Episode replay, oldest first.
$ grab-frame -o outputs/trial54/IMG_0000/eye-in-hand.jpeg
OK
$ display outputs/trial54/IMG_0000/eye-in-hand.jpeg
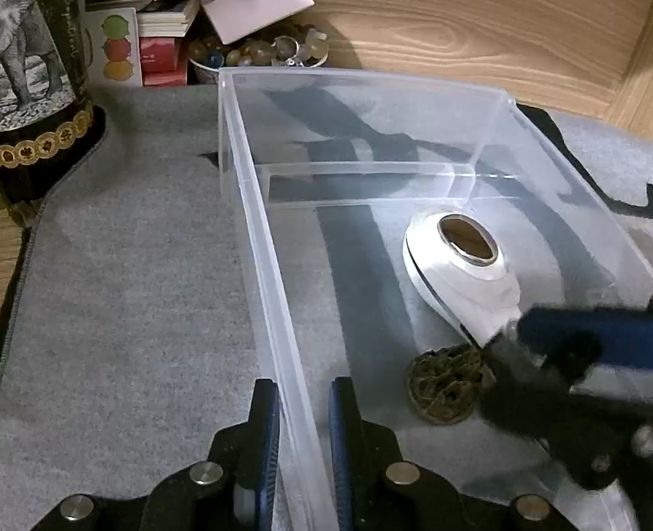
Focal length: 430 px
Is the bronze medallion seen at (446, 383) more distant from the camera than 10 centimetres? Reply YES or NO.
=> YES
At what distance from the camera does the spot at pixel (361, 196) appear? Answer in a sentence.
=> As far as I can tell, the spot at pixel (361, 196) is 24.8 centimetres from the camera.
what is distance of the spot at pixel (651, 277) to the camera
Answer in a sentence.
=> The camera depth at the spot at pixel (651, 277) is 14.1 centimetres.
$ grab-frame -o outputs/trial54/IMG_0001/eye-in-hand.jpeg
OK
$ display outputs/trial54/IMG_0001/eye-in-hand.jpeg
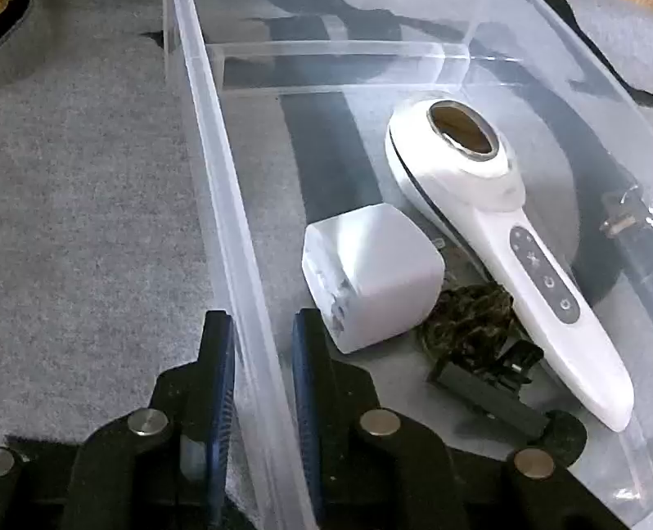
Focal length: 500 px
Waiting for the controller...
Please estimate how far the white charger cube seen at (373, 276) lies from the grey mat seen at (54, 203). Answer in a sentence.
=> A straight line from the white charger cube seen at (373, 276) to the grey mat seen at (54, 203) would be 12.5 centimetres long.
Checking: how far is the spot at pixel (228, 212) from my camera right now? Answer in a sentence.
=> The distance from the camera to the spot at pixel (228, 212) is 10.0 centimetres.
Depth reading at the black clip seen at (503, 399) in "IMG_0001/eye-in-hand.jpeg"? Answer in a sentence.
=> The distance between the lens and the black clip seen at (503, 399) in "IMG_0001/eye-in-hand.jpeg" is 15.4 centimetres.
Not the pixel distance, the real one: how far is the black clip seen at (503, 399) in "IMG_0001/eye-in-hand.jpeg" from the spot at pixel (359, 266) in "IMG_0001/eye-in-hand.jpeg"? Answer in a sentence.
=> The distance separating the black clip seen at (503, 399) in "IMG_0001/eye-in-hand.jpeg" and the spot at pixel (359, 266) in "IMG_0001/eye-in-hand.jpeg" is roughly 6.7 centimetres.
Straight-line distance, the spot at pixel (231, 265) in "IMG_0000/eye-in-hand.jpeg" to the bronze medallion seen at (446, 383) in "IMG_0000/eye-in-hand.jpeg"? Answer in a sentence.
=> A string stretched from the spot at pixel (231, 265) in "IMG_0000/eye-in-hand.jpeg" to the bronze medallion seen at (446, 383) in "IMG_0000/eye-in-hand.jpeg" would measure 11.3 centimetres.
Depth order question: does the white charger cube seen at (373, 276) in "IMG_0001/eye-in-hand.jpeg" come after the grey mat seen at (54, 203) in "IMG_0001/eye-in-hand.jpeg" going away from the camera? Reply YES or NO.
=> NO
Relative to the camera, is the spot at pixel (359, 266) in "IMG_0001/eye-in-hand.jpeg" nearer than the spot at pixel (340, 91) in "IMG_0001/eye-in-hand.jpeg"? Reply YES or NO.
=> YES
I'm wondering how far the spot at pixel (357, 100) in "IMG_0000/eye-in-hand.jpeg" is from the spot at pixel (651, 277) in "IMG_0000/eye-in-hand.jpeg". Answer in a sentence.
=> Measured point to point, the spot at pixel (651, 277) in "IMG_0000/eye-in-hand.jpeg" and the spot at pixel (357, 100) in "IMG_0000/eye-in-hand.jpeg" are 16.3 centimetres apart.
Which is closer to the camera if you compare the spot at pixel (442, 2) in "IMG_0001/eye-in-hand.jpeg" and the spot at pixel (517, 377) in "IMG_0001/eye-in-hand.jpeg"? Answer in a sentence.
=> Comparing the spot at pixel (442, 2) in "IMG_0001/eye-in-hand.jpeg" with the spot at pixel (517, 377) in "IMG_0001/eye-in-hand.jpeg", the nearer to the camera is the spot at pixel (517, 377) in "IMG_0001/eye-in-hand.jpeg".
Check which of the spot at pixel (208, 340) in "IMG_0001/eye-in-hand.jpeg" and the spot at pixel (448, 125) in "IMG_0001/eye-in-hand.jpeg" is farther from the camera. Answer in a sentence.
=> Seen from the camera, of the spot at pixel (208, 340) in "IMG_0001/eye-in-hand.jpeg" and the spot at pixel (448, 125) in "IMG_0001/eye-in-hand.jpeg" the further one is the spot at pixel (448, 125) in "IMG_0001/eye-in-hand.jpeg".
